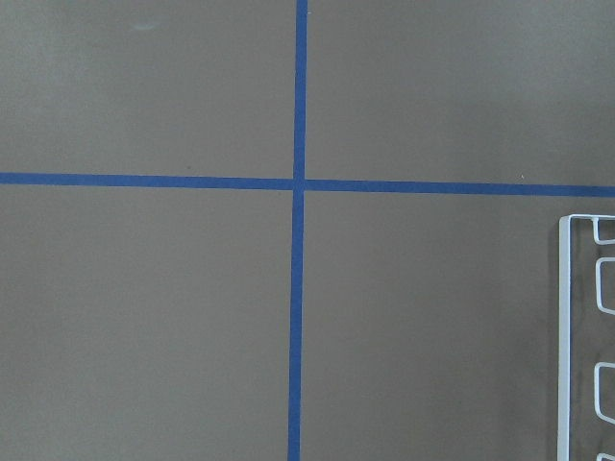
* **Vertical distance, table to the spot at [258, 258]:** 0 mm
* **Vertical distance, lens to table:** 392 mm
